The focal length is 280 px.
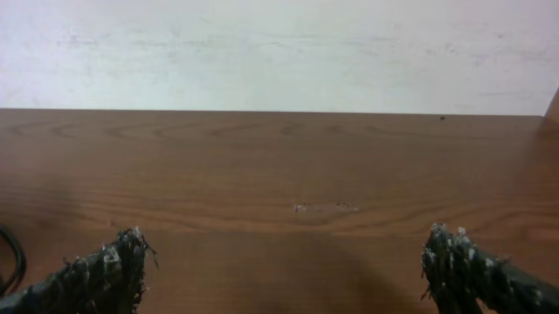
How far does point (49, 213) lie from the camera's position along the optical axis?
1.139 ft

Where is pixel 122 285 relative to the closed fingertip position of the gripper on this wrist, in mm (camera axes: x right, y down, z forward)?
(-46, 4, -10)

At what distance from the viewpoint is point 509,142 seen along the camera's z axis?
0.505 meters

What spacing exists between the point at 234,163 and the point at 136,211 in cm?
15.5

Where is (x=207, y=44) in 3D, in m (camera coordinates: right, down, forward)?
(-0.135, -0.217, 0.550)

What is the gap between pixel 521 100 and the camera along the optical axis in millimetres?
589

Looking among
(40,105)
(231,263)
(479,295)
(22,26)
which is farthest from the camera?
(40,105)

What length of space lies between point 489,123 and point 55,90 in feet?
3.011

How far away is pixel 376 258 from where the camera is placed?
11.52 inches

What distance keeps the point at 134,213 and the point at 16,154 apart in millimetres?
287

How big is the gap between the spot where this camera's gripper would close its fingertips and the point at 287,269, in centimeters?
20.3

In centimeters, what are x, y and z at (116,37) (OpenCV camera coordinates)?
(-31.3, -23.0, 54.8)

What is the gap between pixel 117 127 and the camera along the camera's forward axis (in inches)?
21.59

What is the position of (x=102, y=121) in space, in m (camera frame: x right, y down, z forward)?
(-0.354, -0.069, 0.571)

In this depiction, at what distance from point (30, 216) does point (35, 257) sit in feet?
0.252

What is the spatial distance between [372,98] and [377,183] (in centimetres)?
25.7

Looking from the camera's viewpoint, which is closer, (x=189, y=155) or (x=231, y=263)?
(x=231, y=263)

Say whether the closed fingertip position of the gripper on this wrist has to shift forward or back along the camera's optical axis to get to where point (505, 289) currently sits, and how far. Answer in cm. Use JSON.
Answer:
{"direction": "back", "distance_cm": 3.3}

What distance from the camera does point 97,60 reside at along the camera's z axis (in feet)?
1.874

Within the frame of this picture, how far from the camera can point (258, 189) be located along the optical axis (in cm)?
39.0

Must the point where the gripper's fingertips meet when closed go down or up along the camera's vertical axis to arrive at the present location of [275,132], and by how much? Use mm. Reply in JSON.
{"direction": "up", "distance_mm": 79}

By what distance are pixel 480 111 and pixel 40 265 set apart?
77.6cm

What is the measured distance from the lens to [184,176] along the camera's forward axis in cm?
41.6

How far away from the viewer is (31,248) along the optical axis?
0.301 m

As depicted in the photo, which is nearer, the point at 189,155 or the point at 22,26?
the point at 189,155

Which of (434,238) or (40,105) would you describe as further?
(40,105)

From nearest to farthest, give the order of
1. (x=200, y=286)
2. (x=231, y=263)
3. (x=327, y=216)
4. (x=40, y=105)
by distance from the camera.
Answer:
(x=200, y=286), (x=231, y=263), (x=327, y=216), (x=40, y=105)
